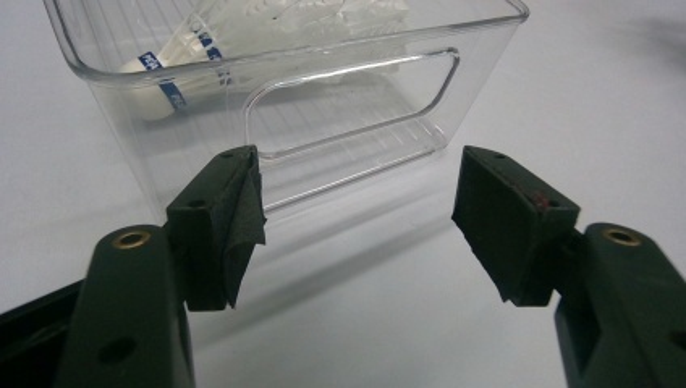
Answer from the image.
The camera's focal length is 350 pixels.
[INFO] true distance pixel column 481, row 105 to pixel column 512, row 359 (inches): 6.3
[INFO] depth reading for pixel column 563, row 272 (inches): 3.0
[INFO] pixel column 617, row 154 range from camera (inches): 9.0
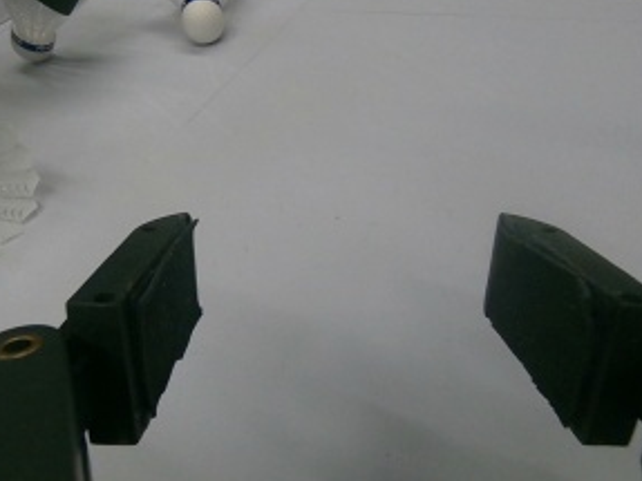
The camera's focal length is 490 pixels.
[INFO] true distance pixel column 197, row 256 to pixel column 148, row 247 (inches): 3.8
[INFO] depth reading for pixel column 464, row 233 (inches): 6.7
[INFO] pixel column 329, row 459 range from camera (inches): 4.8
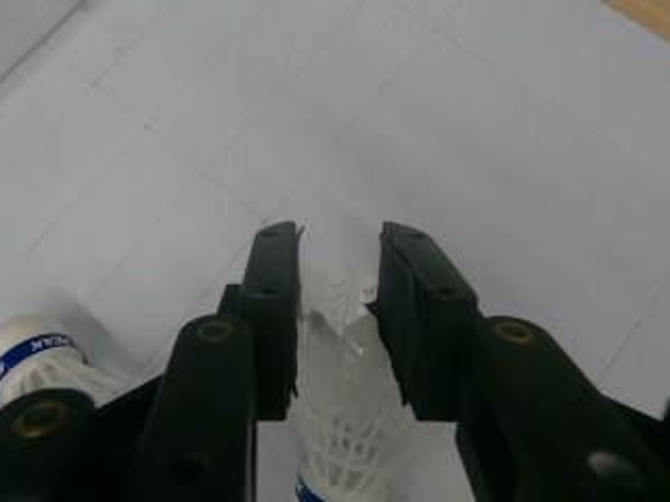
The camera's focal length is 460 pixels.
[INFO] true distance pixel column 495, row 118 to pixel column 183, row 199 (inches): 4.7
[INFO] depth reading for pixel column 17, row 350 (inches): 4.9
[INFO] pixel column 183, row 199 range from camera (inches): 6.4
